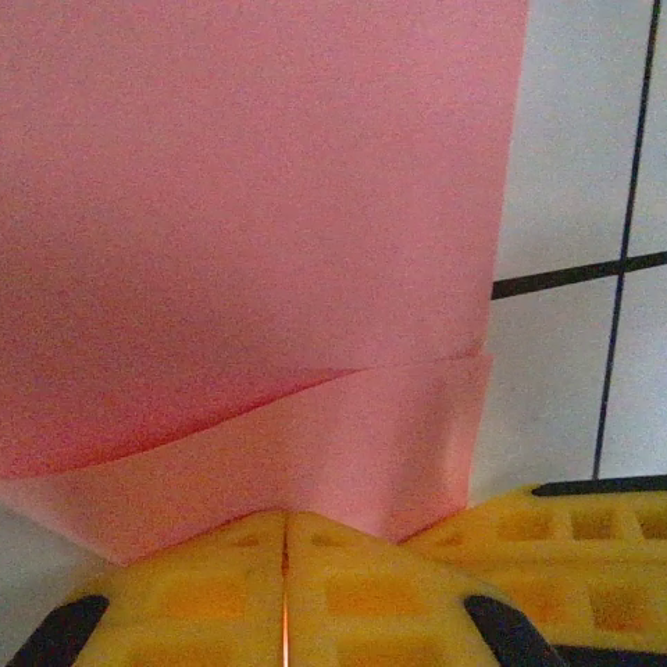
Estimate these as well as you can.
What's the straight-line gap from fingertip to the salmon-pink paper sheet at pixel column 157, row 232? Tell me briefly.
The salmon-pink paper sheet at pixel column 157, row 232 is 55 mm away.
